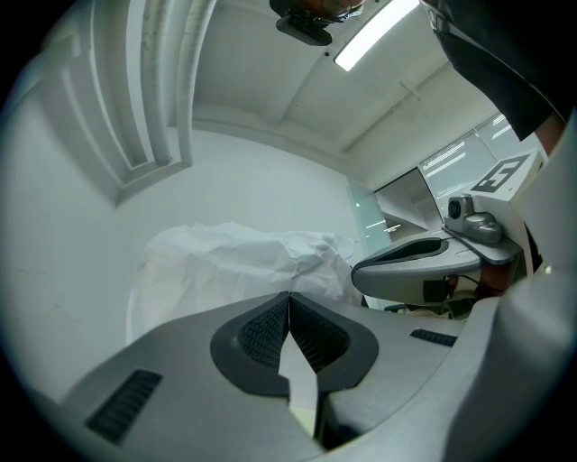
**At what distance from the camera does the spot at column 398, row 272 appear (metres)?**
around 0.081 metres

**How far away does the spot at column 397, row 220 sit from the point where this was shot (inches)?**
around 110.7 inches

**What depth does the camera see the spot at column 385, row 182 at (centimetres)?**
around 223.3 centimetres

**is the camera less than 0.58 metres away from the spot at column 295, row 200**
no

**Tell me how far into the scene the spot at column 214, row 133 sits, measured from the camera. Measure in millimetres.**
around 1093 millimetres

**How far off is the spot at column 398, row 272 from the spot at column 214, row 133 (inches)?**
around 64.5 inches

